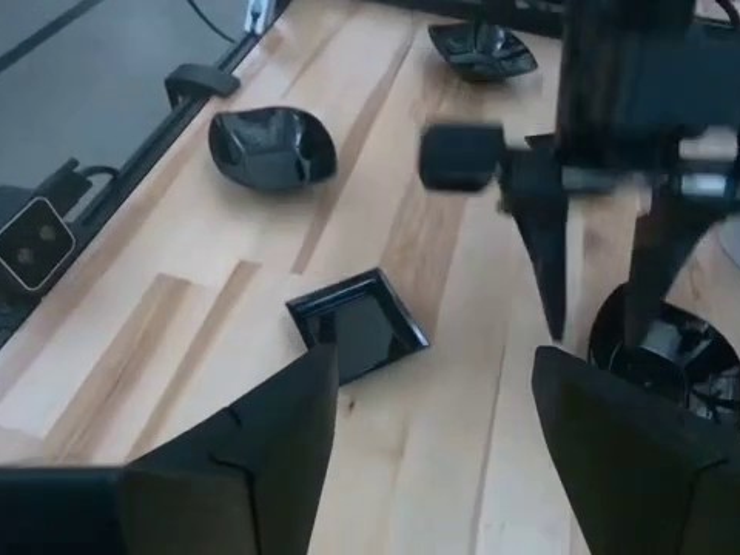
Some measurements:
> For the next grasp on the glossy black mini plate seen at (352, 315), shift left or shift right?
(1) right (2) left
2
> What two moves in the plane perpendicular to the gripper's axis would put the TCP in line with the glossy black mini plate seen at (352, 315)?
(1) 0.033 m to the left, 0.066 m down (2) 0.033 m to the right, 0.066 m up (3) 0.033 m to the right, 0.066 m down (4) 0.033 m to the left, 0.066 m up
1
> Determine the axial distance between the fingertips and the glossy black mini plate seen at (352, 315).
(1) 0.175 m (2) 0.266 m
1
